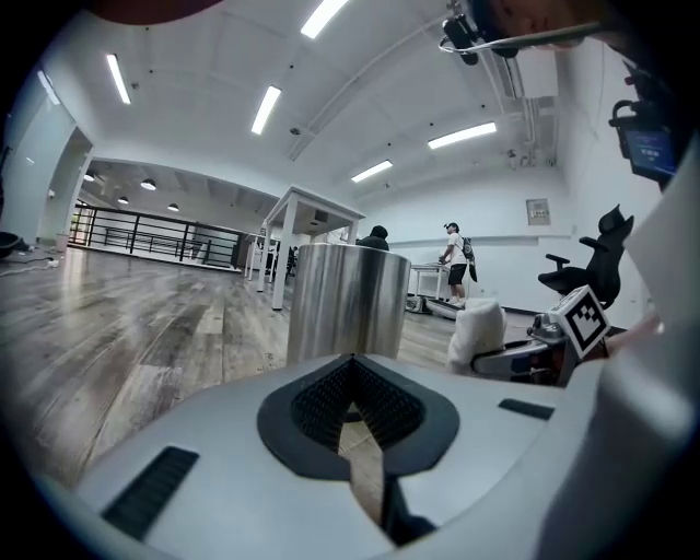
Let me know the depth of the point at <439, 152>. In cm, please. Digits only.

293.7

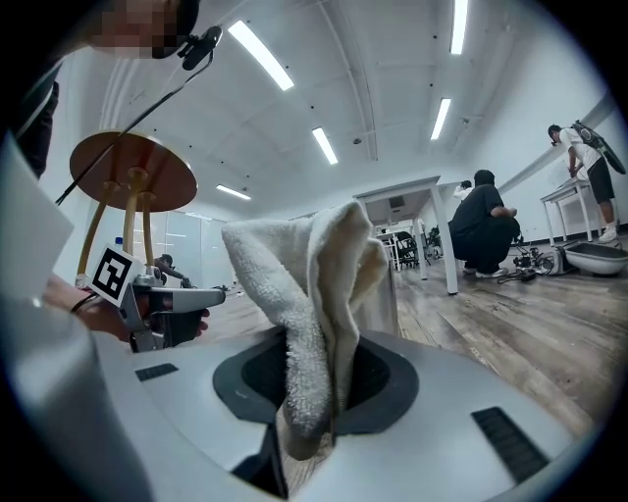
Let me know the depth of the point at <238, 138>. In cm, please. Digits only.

298.7

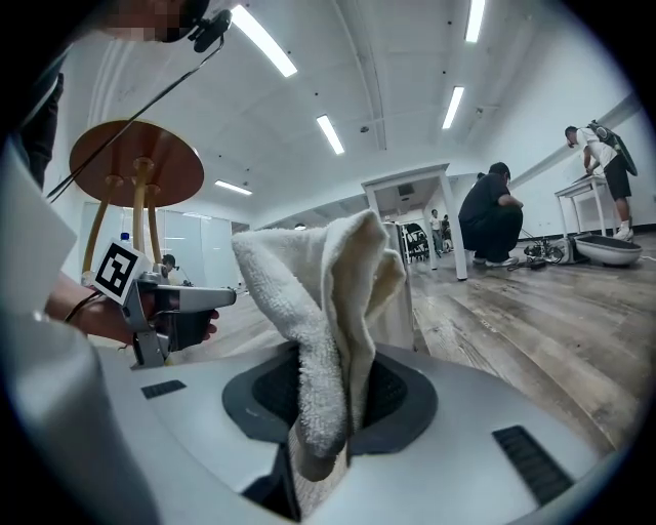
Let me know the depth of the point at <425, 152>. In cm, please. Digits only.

350.1

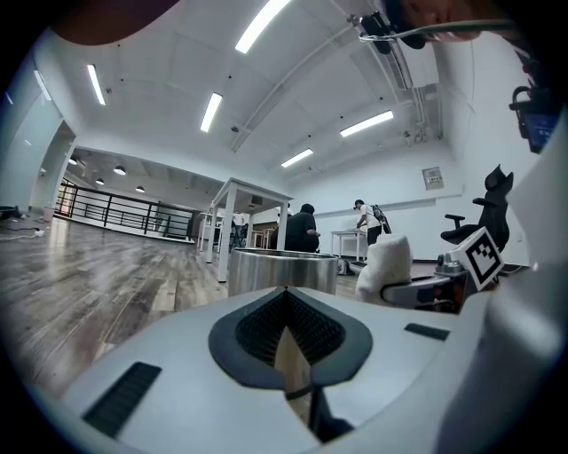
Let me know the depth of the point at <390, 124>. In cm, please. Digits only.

228.8

